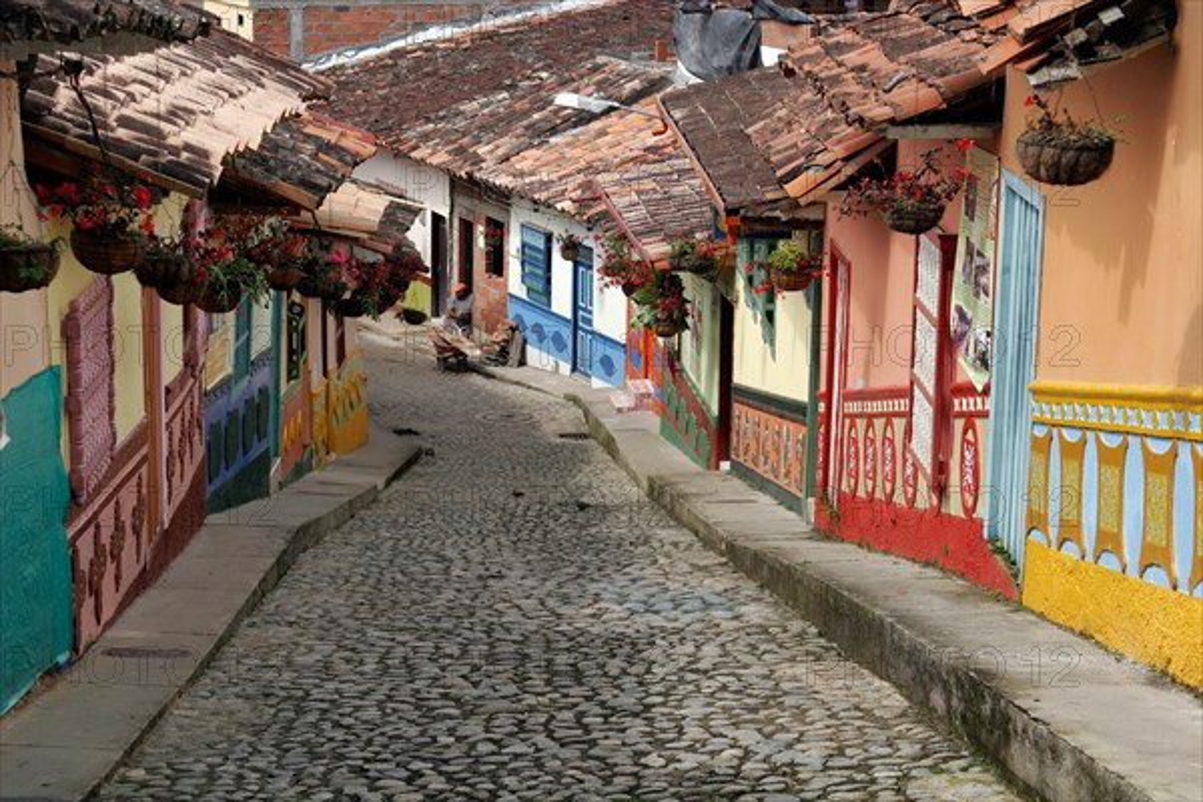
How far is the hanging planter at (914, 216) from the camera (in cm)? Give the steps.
Endpoints: (883, 218), (943, 216)
Actual size ≈ 32.7 cm
Apparent size = √((943 − 883)² + (218 − 216)²) = 60 px
Focal length ≈ 2130 px
Distance = focal length × actual size / apparent size = 2130 × 32.7 / 60 = 1160.8 cm
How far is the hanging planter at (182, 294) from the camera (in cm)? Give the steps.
Endpoints: (155, 292), (202, 292)
Actual size ≈ 23.1 cm
Apparent size = 202 − 155 = 47 px
Distance = focal length × actual size / apparent size = 2130 × 23.1 / 47 = 1046.9 cm
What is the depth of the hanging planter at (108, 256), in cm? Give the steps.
Endpoints: (70, 244), (147, 244)
Actual size ≈ 34.0 cm
Apparent size = 147 − 70 = 77 px
Distance = focal length × actual size / apparent size = 2130 × 34.0 / 77 = 940.5 cm
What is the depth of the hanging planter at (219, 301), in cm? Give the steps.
Endpoints: (196, 302), (242, 299)
Actual size ≈ 25.6 cm
Apparent size = √((242 − 196)² + (302 − 299)²) = 46 px
Distance = focal length × actual size / apparent size = 2130 × 25.6 / 46 = 1185.4 cm
